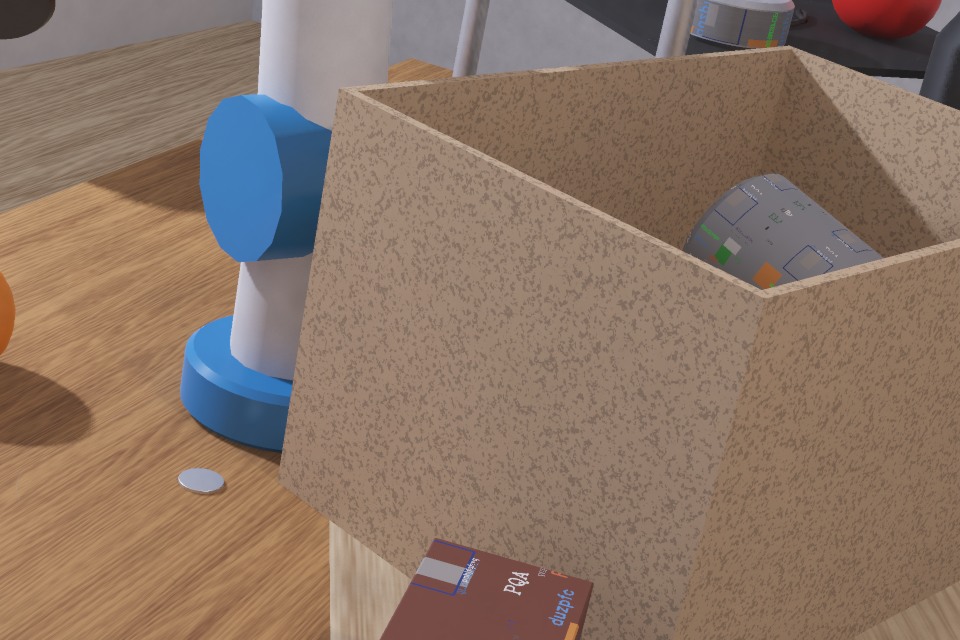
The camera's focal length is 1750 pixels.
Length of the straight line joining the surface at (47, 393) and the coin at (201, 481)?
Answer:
roughly 122 mm
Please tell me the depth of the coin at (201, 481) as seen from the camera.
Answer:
roughly 912 mm
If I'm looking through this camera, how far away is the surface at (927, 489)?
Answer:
roughly 882 mm
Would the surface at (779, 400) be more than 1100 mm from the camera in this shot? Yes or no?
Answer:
no
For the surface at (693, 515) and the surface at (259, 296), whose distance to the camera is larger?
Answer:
the surface at (259, 296)
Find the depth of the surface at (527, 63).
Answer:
roughly 4600 mm
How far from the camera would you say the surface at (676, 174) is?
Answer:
roughly 1067 mm
